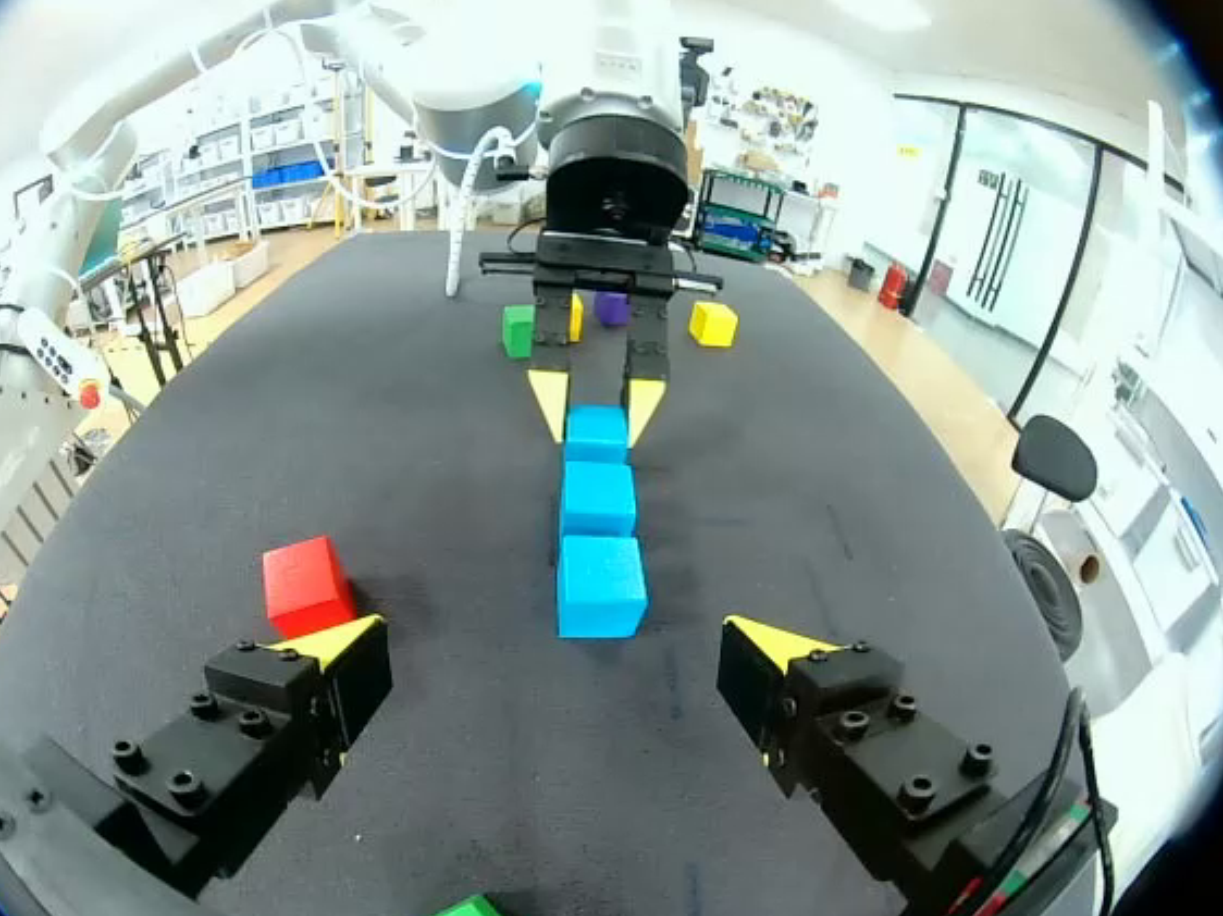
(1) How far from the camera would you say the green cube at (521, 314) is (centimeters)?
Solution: 32.2 centimeters
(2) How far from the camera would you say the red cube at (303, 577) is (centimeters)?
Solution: 14.3 centimeters
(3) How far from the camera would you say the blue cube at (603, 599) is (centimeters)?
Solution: 15.7 centimeters
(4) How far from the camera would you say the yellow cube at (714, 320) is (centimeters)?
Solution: 37.1 centimeters
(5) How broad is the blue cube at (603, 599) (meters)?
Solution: 0.031 meters
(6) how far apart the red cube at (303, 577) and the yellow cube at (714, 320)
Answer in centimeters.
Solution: 35.7 centimeters
